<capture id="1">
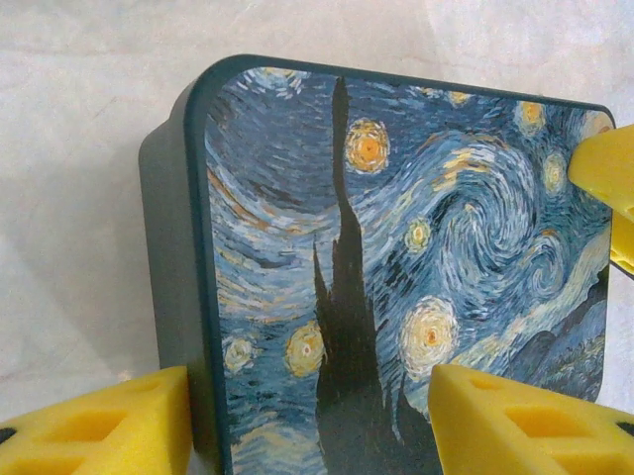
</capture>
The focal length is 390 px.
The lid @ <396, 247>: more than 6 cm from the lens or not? Yes.
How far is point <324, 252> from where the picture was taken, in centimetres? Looking through the camera, point <324, 252> is about 8.1 cm away.
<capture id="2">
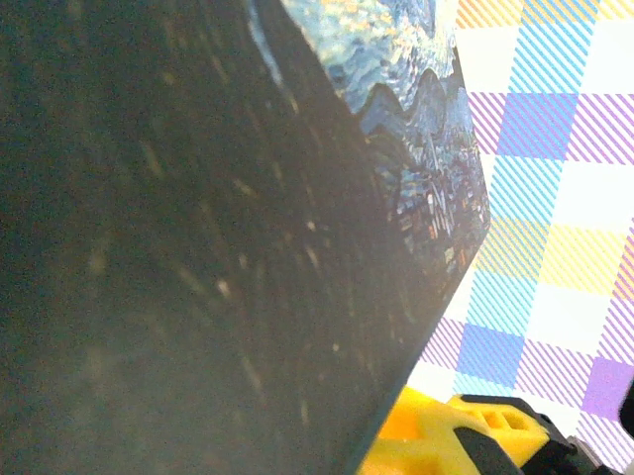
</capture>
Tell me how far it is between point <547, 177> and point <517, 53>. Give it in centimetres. Taking depth into account, point <547, 177> and point <517, 53> are 17.8 cm apart.
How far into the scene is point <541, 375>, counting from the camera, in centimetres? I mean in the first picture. The depth of point <541, 375> is 13.0 cm.
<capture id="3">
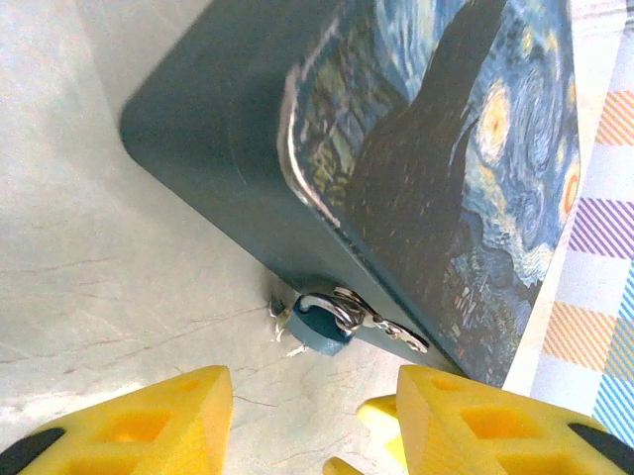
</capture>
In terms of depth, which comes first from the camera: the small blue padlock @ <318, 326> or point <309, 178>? The nearer to the camera, of the small blue padlock @ <318, 326> and point <309, 178>, is point <309, 178>.
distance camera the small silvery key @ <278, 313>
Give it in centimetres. Relative to the camera, the small silvery key @ <278, 313> sits at a depth of 16.8 cm.
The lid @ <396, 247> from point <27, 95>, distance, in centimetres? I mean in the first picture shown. The straight-line distance between the lid @ <396, 247> and point <27, 95> is 11.5 cm.
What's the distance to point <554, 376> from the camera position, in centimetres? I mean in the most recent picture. The depth of point <554, 376> is 62.2 cm.
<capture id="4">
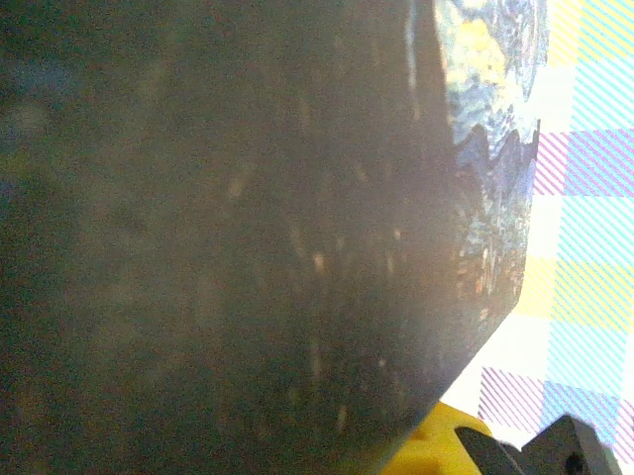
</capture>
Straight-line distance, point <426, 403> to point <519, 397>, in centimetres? Point <519, 397> lies at a distance from point <426, 403> of about 62.3 cm.
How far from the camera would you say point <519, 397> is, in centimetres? The camera sees point <519, 397> at a depth of 57.6 cm.
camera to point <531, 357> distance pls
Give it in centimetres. Seen from the camera, point <531, 357> lies at a depth of 56.6 cm.
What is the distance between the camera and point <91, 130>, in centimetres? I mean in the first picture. Relative to the camera, point <91, 130> sits at a depth of 12.2 cm.
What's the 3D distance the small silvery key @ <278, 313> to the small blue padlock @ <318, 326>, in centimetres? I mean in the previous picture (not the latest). The distance separating the small silvery key @ <278, 313> and the small blue padlock @ <318, 326> is roughly 2.9 cm.
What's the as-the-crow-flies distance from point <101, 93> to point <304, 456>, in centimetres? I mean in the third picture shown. The vector from point <101, 93> to point <304, 456> has a length of 19.0 cm.
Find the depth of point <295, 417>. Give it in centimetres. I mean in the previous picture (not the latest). The camera sees point <295, 417> at a depth of 19.1 cm.
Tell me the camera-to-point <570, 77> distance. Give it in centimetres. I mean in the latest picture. Point <570, 77> lies at roughly 52.3 cm from the camera.
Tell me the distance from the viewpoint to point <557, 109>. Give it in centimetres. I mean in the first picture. Seen from the camera, point <557, 109> lies at a depth of 12.5 cm.
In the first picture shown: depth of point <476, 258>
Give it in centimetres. Point <476, 258> has a depth from the camera of 10.8 cm.
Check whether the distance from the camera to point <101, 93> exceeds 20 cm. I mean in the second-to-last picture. No.
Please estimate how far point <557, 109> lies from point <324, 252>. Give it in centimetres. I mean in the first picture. Measured point to point, point <557, 109> and point <324, 252> are 9.9 cm apart.
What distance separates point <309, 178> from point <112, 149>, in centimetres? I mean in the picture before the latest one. Straight-line distance, point <309, 178> to point <112, 149>: 7.4 cm.
